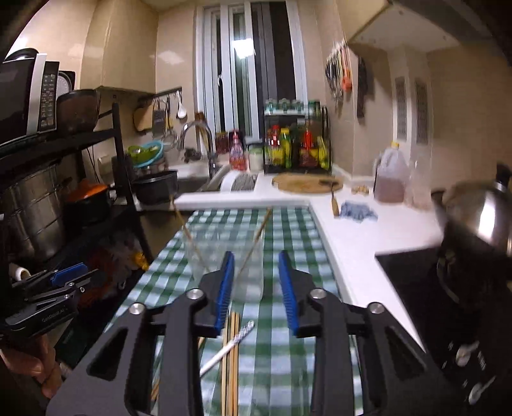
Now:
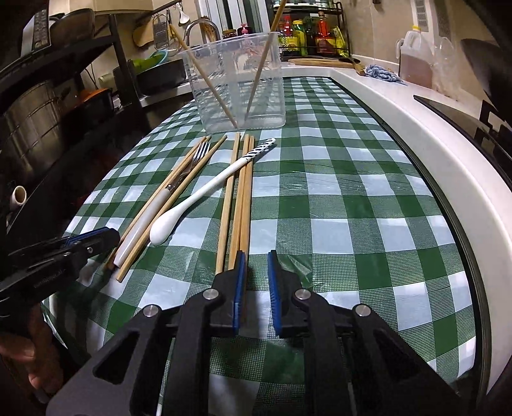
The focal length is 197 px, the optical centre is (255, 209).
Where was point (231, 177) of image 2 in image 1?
[224, 356]
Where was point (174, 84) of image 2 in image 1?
[167, 198]
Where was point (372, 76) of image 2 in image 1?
[345, 216]
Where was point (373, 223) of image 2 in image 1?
[306, 388]
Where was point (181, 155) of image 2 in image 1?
hidden
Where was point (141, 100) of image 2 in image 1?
[136, 203]
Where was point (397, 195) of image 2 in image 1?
hidden
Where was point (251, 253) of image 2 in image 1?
[239, 403]
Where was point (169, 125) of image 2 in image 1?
[166, 265]
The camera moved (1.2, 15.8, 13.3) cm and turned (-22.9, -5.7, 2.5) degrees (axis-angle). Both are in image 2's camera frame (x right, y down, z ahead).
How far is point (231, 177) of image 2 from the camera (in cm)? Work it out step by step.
Same point in image 1: (224, 356)
Lens distortion: too large to triangulate
Depth: about 20.2 cm
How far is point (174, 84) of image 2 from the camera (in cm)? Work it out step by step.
Same point in image 1: (167, 198)
Lens distortion: too large to triangulate
Depth: about 62.5 cm
